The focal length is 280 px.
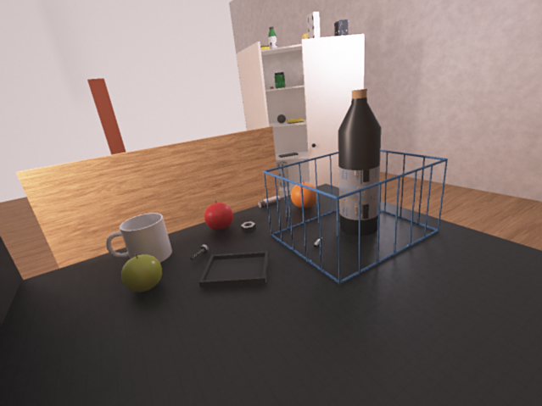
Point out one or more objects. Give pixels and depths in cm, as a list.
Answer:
- mug (143, 237): 59.7 cm
- bottle (359, 166): 58.3 cm

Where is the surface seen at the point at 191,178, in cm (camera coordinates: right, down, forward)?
(-31.6, -9.8, 111.9)

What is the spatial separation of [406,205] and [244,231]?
6.684ft

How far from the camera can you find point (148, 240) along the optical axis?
60.3 centimetres

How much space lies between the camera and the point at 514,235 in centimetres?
177.7

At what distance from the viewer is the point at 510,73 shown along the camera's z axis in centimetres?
209.3

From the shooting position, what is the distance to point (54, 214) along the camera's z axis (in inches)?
36.25

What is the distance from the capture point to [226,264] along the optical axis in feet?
1.935

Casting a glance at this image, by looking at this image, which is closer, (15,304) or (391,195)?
(15,304)

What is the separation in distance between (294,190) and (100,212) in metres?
0.693

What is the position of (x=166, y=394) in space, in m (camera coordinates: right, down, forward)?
(-0.127, 0.233, 0.343)

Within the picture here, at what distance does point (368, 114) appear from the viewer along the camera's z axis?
0.562m

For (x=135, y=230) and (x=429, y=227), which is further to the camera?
(x=429, y=227)

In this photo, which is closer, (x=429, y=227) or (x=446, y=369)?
(x=446, y=369)

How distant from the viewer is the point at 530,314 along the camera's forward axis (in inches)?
15.46

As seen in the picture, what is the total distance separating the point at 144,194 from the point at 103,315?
62.9cm

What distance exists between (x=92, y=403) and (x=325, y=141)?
6.002ft

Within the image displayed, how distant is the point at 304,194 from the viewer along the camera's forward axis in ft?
2.568
